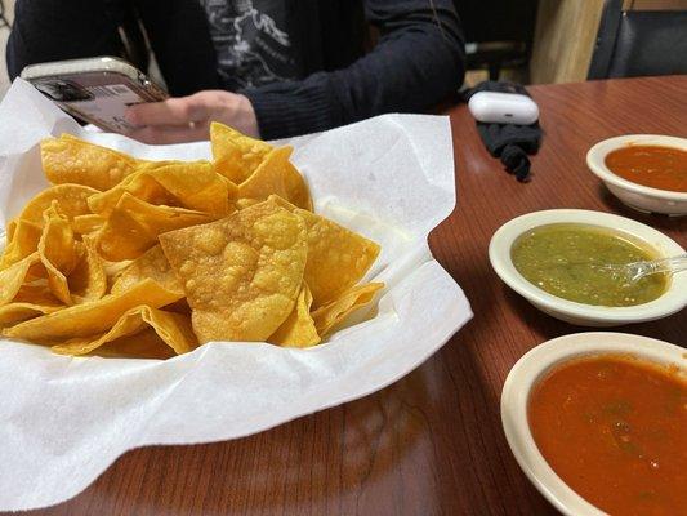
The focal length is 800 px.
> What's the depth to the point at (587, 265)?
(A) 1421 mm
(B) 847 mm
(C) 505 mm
(C) 505 mm
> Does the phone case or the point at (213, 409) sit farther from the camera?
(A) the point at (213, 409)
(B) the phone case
(B) the phone case
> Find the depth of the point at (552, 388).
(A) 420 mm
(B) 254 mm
(A) 420 mm
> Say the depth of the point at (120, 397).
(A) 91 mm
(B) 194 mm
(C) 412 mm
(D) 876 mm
(C) 412 mm
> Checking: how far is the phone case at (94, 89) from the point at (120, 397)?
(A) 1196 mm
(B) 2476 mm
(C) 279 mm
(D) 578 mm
(C) 279 mm
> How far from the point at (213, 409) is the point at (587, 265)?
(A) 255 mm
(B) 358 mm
(A) 255 mm
